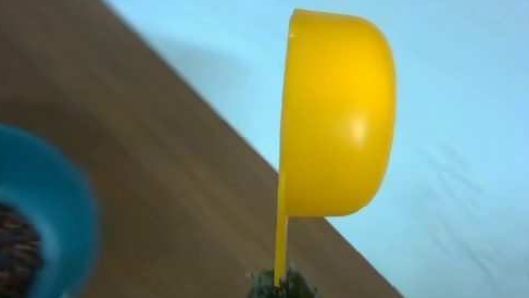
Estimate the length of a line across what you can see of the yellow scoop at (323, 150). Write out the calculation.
Actual size ≈ 3.1 cm
Endpoints: (280, 147), (389, 155)
Apparent size = √((389 - 280)² + (155 - 147)²) = 109 px
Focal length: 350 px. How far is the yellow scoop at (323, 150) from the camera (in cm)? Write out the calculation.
Depth = focal length · actual size / apparent size = 350 · 3.1 / 109 = 10.0 cm
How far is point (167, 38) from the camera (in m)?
0.50
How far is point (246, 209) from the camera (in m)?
0.46
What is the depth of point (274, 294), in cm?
7.7
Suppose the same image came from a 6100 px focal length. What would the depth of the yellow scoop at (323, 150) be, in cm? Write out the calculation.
Depth = focal length · actual size / apparent size = 6100 · 3.1 / 109 = 173.5 cm
